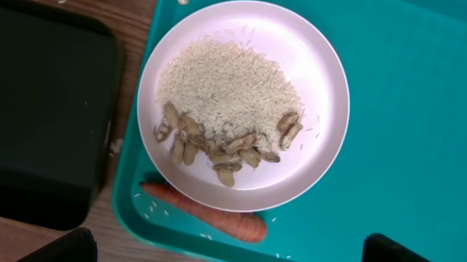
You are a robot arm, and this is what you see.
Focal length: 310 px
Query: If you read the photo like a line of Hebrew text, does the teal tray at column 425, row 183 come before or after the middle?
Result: before
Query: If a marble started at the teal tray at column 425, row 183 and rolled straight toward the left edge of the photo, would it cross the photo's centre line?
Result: yes
